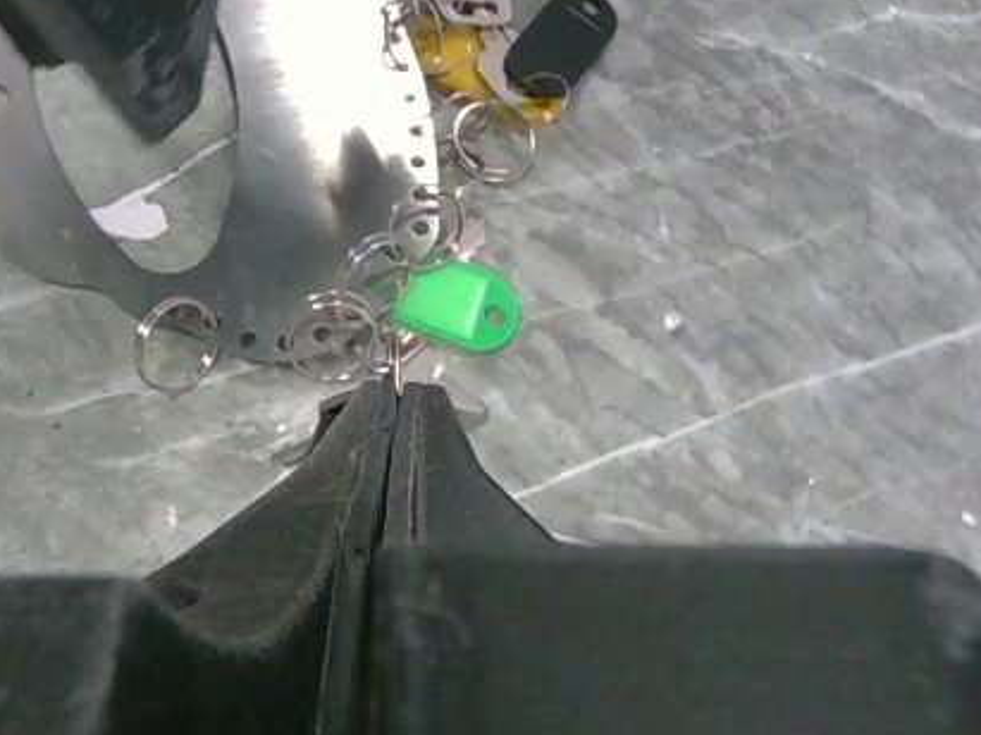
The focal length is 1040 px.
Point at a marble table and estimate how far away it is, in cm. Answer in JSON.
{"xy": [967, 68], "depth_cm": 34.8}
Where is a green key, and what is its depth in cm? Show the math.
Pixel: (459, 306)
Endpoints: (408, 282), (516, 327)
Span in pixels = sqrt((516 - 408)^2 + (327 - 282)^2) = 117 px
Real span: about 3.0 cm
Depth = focal length * real span / span in pixels = 1040 * 3.0 / 117 = 26.7 cm
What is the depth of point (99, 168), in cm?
26.7
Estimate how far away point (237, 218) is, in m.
0.269
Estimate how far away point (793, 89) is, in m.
0.327
